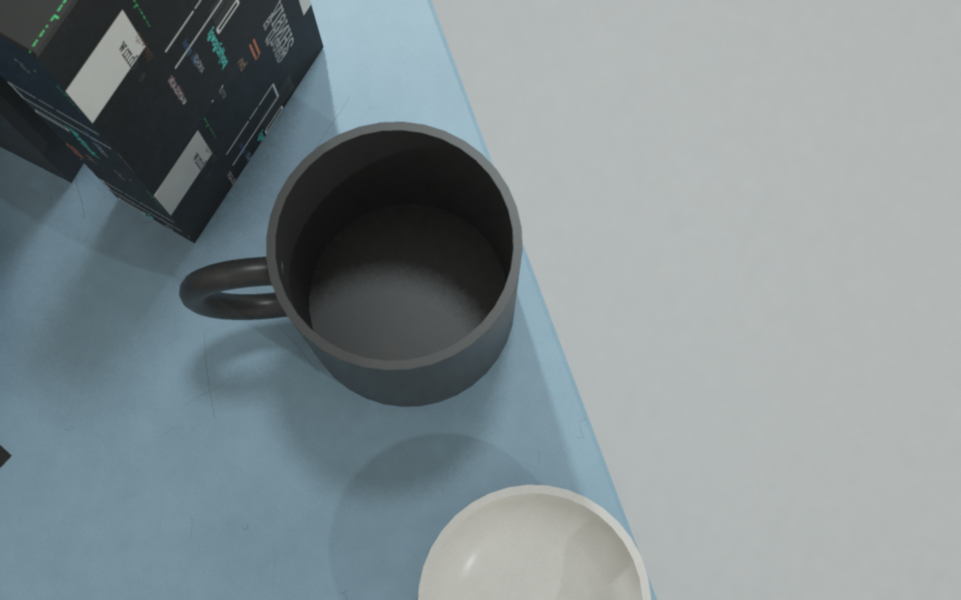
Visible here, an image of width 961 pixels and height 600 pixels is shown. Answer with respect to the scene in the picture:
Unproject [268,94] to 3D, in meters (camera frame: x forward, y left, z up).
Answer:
(0.503, 0.082, 0.079)

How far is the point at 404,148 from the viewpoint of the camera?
450mm

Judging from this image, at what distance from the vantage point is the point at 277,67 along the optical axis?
1.629ft

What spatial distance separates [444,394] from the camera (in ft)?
1.60

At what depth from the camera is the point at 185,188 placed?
476 mm

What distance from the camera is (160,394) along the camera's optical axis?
50.4 centimetres

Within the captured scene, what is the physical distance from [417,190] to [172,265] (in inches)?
4.08

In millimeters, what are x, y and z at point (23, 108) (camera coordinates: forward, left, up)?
(457, 160, 67)

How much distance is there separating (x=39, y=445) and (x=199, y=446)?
61 mm

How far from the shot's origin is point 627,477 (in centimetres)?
134.8

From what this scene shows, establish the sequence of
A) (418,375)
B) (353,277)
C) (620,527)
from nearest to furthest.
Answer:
1. (418,375)
2. (620,527)
3. (353,277)

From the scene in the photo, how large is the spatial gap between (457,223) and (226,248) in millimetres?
92

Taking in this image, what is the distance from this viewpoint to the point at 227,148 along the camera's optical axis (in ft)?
1.62

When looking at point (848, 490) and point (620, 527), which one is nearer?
point (620, 527)

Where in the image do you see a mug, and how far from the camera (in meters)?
(385,263), 0.511 meters

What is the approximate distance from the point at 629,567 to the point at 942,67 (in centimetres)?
113.0

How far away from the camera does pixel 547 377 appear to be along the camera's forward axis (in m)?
0.51

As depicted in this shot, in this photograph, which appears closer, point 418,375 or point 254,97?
point 418,375
